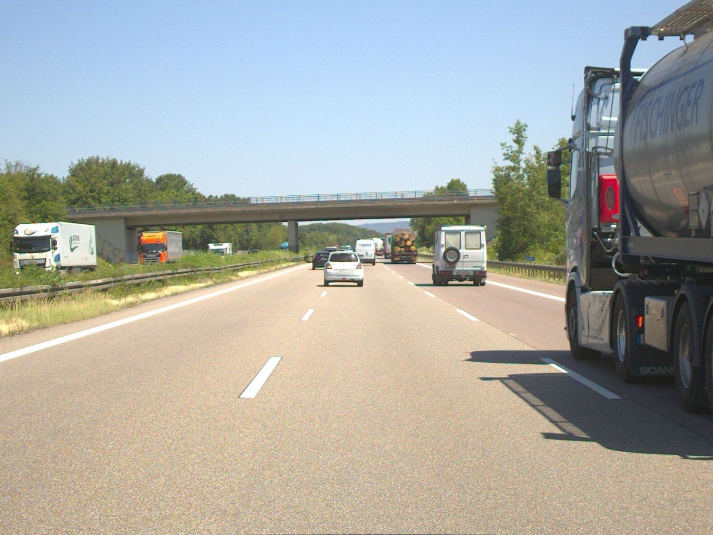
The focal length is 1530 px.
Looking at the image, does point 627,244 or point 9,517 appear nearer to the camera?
point 9,517

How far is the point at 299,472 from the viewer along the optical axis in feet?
34.9

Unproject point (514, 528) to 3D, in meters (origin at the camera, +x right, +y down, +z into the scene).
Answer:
(0.89, 1.45, 8.56)

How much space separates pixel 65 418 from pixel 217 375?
5.06 meters

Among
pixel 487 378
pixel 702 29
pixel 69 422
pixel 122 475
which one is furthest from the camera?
pixel 487 378

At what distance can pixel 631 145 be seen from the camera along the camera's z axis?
63.7 feet

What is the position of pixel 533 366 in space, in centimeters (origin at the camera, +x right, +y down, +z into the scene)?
(237, 132, 2045)

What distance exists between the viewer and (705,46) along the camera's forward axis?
16.1m

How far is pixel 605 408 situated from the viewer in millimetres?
15098

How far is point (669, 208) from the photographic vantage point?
16.2 metres

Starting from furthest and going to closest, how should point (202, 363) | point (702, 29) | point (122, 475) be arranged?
point (202, 363), point (702, 29), point (122, 475)

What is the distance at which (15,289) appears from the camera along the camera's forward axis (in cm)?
3407

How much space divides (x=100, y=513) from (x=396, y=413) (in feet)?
19.2

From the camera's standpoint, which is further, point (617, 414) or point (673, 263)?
point (673, 263)

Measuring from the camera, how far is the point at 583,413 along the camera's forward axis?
573 inches

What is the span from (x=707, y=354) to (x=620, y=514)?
16.6 ft

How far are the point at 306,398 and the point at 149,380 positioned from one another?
281 centimetres

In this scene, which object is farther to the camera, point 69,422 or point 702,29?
point 702,29

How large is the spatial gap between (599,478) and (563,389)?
21.7 ft

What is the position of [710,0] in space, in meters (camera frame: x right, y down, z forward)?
(3.35, -2.50, 14.39)

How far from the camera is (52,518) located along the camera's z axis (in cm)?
890

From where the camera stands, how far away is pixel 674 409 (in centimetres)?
1496

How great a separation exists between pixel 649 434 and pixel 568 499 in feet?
11.7
